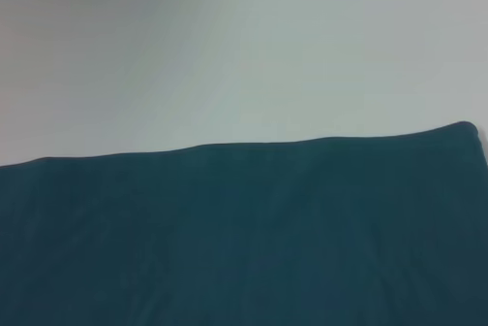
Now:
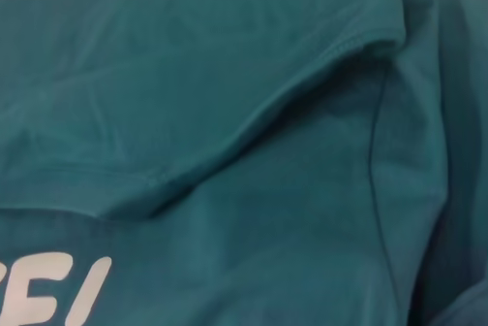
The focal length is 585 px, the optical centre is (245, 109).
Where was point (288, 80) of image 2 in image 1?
out of view
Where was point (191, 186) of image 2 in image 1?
out of view
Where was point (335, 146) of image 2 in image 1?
out of view
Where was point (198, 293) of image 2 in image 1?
out of view
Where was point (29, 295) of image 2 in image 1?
out of view
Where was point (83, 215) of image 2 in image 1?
out of view
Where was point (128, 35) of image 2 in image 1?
out of view
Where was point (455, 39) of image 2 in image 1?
out of view
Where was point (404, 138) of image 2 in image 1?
out of view
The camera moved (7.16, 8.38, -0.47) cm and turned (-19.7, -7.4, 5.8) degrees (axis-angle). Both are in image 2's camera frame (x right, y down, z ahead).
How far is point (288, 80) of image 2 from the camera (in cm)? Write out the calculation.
Match in image 1: out of view, so can't triangulate
Depth by eye ≈ 29.8 cm
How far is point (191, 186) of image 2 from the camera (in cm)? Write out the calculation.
Match in image 1: out of view, so can't triangulate
Depth by eye ≈ 28.5 cm
